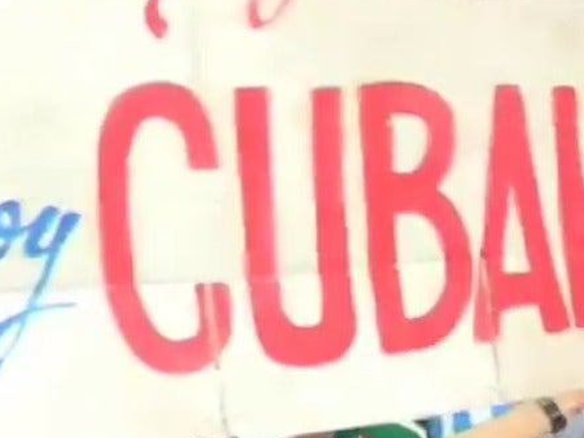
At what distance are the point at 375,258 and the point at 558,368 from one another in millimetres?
401

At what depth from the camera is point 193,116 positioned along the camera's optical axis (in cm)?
237

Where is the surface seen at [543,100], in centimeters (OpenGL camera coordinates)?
(42, 20, -269)

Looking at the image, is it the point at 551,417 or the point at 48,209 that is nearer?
the point at 48,209

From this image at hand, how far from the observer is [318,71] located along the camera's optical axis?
248 cm

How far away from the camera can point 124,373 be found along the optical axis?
2286mm

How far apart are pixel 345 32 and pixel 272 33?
0.13m

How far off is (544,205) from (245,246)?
580mm

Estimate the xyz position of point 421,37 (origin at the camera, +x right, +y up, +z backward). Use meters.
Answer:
(0.21, 0.29, -2.56)

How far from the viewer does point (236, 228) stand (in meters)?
2.40

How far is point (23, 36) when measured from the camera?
86.7 inches

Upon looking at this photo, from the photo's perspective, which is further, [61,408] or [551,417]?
[551,417]

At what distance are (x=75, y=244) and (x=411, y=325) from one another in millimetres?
591

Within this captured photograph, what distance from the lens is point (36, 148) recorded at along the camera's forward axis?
7.31 ft

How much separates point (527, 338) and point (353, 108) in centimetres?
50

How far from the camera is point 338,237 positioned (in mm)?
2492

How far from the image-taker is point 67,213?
7.39 feet

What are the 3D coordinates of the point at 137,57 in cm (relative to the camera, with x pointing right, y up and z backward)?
(-22, 23, -231)

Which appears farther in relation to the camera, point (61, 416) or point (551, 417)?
point (551, 417)

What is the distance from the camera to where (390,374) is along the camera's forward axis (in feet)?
8.24

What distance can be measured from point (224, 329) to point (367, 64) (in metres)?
0.48
